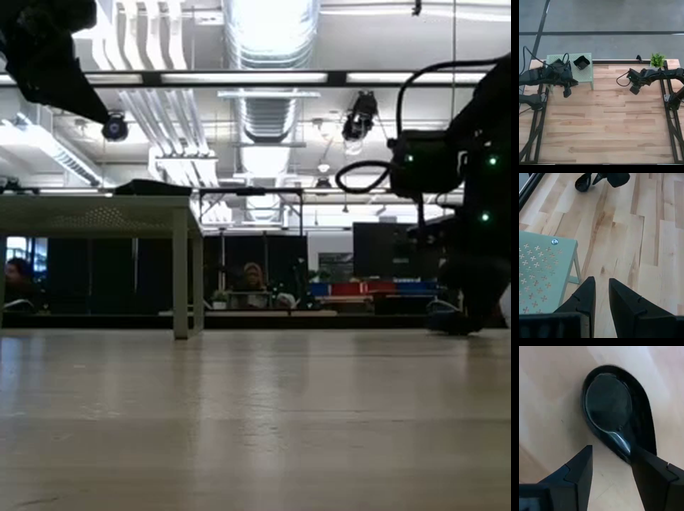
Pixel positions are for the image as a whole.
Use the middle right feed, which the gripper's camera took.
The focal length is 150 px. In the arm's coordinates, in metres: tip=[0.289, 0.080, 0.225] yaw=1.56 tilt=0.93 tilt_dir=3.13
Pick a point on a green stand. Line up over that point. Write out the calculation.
Green stand: pixel (528, 279)
Spot straight below the gripper: (595, 329)
Gap right in the picture ≈ -0.085 m
Gap up in the picture ≈ 0.033 m
Picture right, in the arm's axes = (cos(yaw), sin(yaw)) = (cos(1.56), sin(1.56)) = (0.011, 1.000)
Picture up, in the arm's axes = (-sin(yaw), cos(yaw)) = (-1.000, 0.011)
Move = gap right × picture right + gap up × picture up = -0.085 × (0.011, 1.000) + 0.033 × (-1.000, 0.011) = (-0.034, -0.085) m
Goal = tip + move = (0.289, 0.080) + (-0.034, -0.085) = (0.255, -0.005) m
Length of the move = √((-0.034)² + (-0.085)²) = 0.092 m
Lined up to begin with (within 0.02 m)? 0.092 ≥ 0.02, so no
